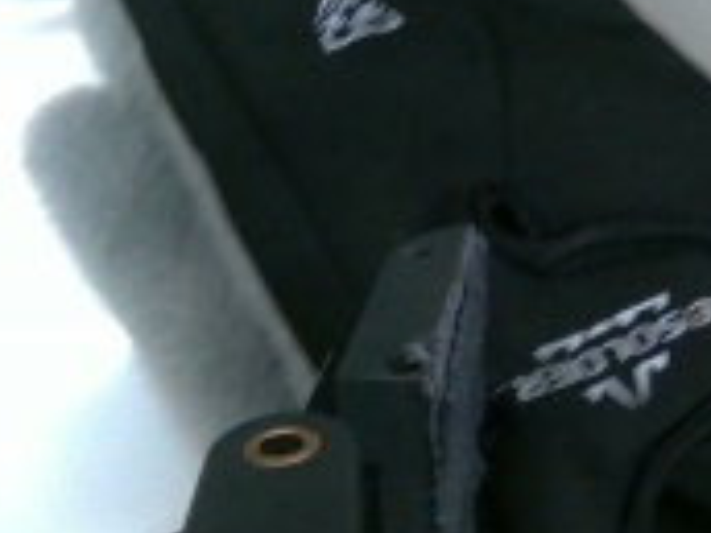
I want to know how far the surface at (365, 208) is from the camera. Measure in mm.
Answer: 150 mm.
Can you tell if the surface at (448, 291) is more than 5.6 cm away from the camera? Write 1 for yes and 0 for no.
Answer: 1
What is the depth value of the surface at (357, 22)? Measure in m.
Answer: 0.162 m.
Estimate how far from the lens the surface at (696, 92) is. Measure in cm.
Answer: 16.3 cm.
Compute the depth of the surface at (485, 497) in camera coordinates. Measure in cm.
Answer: 12.9 cm.
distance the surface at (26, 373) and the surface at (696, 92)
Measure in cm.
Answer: 15.7 cm.
